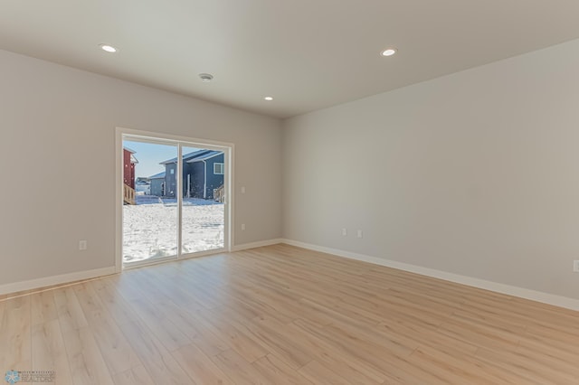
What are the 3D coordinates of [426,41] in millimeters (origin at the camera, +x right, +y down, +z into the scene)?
(1459, -1613, 2750)

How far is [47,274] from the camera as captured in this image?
3.30 meters

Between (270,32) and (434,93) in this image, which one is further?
(434,93)

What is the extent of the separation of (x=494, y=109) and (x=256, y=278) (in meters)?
3.80

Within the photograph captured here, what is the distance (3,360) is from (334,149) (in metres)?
4.79

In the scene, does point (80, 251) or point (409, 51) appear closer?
point (409, 51)

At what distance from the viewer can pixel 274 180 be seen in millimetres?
5961

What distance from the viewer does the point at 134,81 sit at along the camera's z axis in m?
3.91

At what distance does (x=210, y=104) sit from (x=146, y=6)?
2623mm

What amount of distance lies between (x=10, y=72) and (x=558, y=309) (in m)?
6.73

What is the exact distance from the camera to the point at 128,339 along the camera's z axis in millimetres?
2135

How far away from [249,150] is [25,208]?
349 cm

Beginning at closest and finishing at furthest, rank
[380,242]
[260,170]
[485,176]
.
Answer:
[485,176] → [380,242] → [260,170]

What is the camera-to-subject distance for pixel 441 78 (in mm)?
3662

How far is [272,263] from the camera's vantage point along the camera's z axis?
14.4 feet

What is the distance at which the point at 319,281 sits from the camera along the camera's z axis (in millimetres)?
3523

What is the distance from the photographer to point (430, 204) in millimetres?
3811

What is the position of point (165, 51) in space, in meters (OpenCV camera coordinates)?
(-1.43, -1.63, 2.98)

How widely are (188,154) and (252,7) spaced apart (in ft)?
9.97

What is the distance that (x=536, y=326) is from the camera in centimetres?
237

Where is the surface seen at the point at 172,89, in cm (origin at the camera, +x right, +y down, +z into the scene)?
(-191, -168, 422)

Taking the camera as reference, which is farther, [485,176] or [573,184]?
[485,176]

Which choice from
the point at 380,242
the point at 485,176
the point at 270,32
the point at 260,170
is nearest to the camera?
the point at 270,32
